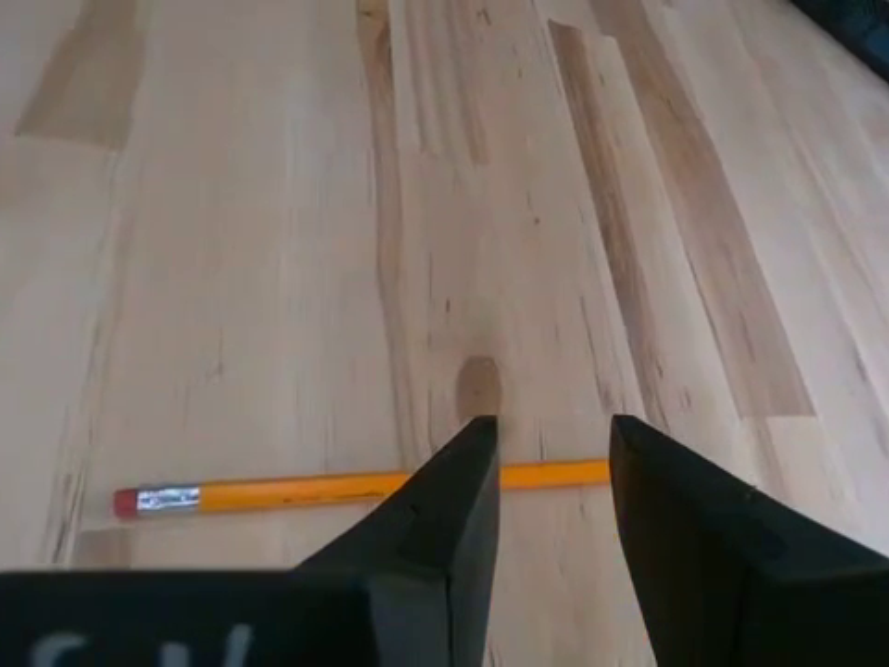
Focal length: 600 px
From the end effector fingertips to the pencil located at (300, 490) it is 9.3 cm.
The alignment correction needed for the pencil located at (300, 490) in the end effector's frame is 6.9 cm left and 4.4 cm down.
